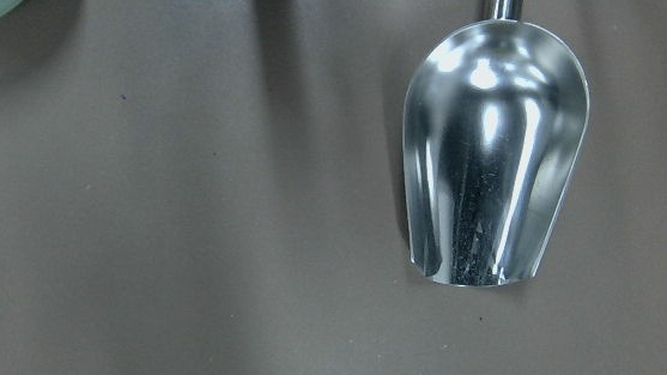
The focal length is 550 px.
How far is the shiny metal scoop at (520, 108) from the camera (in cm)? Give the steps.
Actual size ≈ 9.7 cm
Edges: (414, 74), (585, 130)
Size in the image = √((585 − 414)² + (130 − 74)²) = 180 px
Distance from the camera = focal length × actual size / size in the image = 550 × 9.7 / 180 = 29.6 cm
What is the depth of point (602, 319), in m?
0.328
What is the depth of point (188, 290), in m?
0.332
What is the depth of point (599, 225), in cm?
33.0
